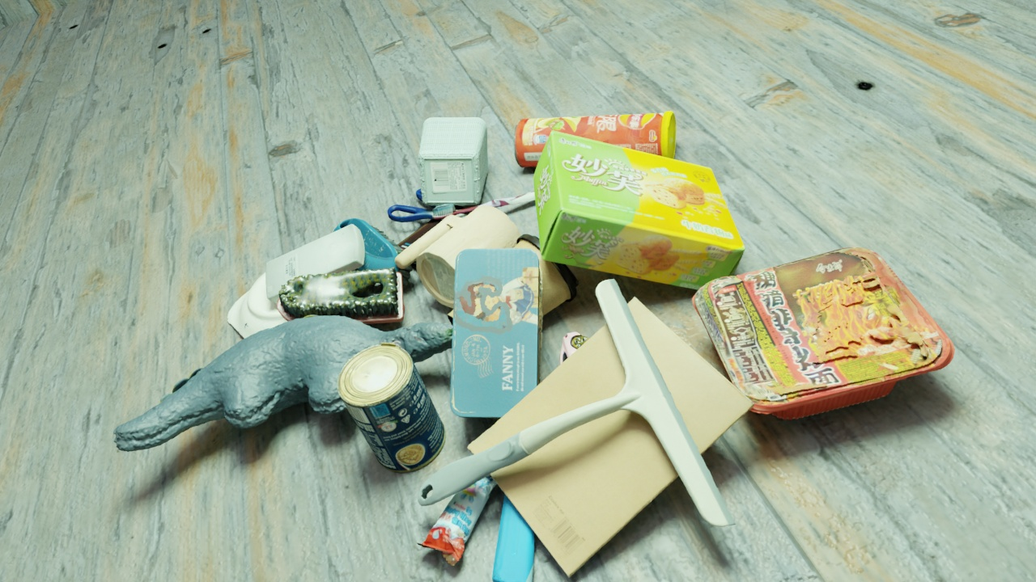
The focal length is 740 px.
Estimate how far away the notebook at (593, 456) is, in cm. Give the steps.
Opposite edges: (518, 513), (692, 348)
Actual size: about 21.0 cm
Apparent size = sqrt((692 - 518)^2 + (513 - 348)^2) = 240 px
Depth = focal length * actual size / apparent size = 740 * 21.0 / 240 = 64.8 cm
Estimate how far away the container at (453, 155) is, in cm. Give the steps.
Opposite edges: (453, 117), (453, 204)
Actual size: about 11.9 cm
Apparent size = 204 - 117 = 87 px
Depth = focal length * actual size / apparent size = 740 * 11.9 / 87 = 101.2 cm
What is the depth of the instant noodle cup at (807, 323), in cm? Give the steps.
Opposite edges: (721, 361), (926, 310)
Actual size: about 19.6 cm
Apparent size = sqrt((926 - 721)^2 + (361 - 310)^2) = 211 px
Depth = focal length * actual size / apparent size = 740 * 19.6 / 211 = 68.7 cm
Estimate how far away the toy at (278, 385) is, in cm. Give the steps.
Opposite edges: (115, 442), (450, 327)
Actual size: about 37.9 cm
Apparent size = sqrt((450 - 115)^2 + (442 - 327)^2) = 354 px
Depth = focal length * actual size / apparent size = 740 * 37.9 / 354 = 79.2 cm
